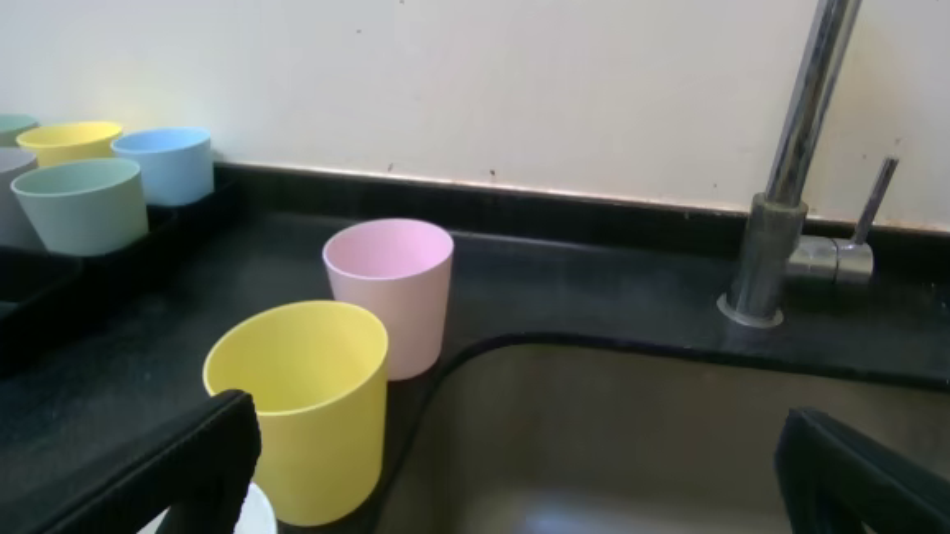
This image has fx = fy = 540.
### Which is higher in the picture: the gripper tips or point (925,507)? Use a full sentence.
In the picture, the gripper tips appear higher than point (925,507).

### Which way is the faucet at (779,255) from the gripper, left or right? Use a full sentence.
To center on the faucet at (779,255), the arm must translate right.

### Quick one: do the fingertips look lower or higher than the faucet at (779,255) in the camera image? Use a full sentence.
In the camera image, the fingertips appear lower than the faucet at (779,255).

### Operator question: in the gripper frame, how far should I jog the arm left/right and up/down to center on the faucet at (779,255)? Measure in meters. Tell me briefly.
Move 0.175 m right and 0.109 m down.

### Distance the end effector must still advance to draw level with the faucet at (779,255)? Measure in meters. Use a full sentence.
The approach-axis offset between the TCP and the faucet at (779,255) is 0.261 m.

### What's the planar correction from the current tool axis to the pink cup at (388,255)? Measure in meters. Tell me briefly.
It's 0.090 m left and 0.092 m down.

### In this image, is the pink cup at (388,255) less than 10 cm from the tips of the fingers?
No.

